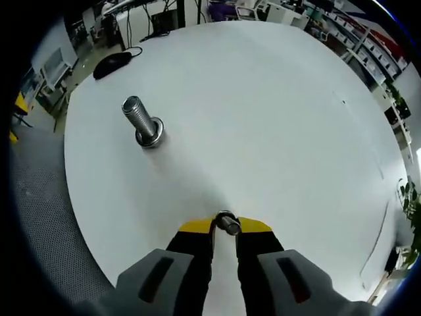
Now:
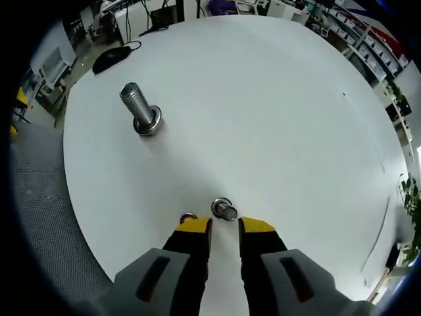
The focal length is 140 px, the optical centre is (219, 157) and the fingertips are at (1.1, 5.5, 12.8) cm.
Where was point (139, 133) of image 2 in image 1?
[142, 145]
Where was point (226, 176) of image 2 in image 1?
[227, 185]
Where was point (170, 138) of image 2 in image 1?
[171, 149]
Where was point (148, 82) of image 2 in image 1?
[149, 89]
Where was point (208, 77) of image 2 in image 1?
[209, 86]
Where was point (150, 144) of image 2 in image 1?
[153, 156]
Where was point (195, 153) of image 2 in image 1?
[197, 165]
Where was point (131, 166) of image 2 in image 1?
[134, 177]
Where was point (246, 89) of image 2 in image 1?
[246, 98]
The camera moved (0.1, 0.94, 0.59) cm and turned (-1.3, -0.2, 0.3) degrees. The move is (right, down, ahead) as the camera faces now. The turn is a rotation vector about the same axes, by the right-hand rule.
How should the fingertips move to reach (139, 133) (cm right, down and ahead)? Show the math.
Same point in image 1: (142, 145)
Lens distortion: too large to triangulate
Depth by eye ~ 13.4 cm
Right of the camera ~ -8.7 cm
Down from the camera ~ -2.7 cm
From the fingertips = (right, down, depth) - fingertips = (-8.7, -2.7, 13.4) - (1.1, 5.5, 12.8) = (-9.8, -8.2, 0.6) cm
If I closed now, would that point be between the fingertips? no
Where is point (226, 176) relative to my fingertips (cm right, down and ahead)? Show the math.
Same point in image 1: (227, 185)
Lens distortion: small
Corrected for the turn = (227, 185) rotated by (1.3, 0.2, -0.3) degrees = (228, 182)
Shift in y = 182 - 176 = 6 px, too small to triangulate
Depth by eye ~ 14.0 cm
Right of the camera = (x - centre x) * depth / focal length = (226 - 219) * 14.0 / 140 = 0.7 cm
Down from the camera = (y - centre y) * depth / focal length = (176 - 157) * 14.0 / 140 = 1.9 cm
From the fingertips = (right, down, depth) - fingertips = (0.7, 1.9, 14.0) - (1.1, 5.5, 12.8) = (-0.4, -3.6, 1.2) cm
If I closed now, would that point be between the fingertips? no
